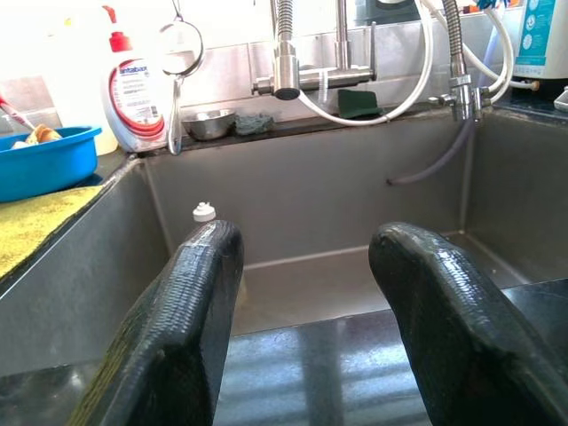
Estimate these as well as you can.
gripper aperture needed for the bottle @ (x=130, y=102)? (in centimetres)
approximately 7.4 centimetres

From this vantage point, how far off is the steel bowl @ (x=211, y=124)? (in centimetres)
approximately 51.4 centimetres

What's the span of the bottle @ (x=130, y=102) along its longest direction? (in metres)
approximately 0.155 metres

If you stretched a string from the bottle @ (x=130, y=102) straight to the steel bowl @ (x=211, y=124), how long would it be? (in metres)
approximately 0.110 metres

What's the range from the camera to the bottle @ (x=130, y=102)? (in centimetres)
approximately 48.7 centimetres

